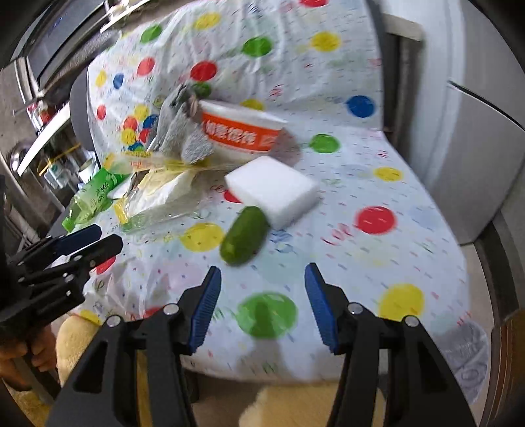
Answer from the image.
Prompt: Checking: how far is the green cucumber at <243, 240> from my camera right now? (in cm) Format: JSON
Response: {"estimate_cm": 19.1}

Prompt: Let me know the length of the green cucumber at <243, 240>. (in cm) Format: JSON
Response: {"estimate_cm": 6.3}

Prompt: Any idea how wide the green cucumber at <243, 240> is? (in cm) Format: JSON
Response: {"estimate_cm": 3.6}

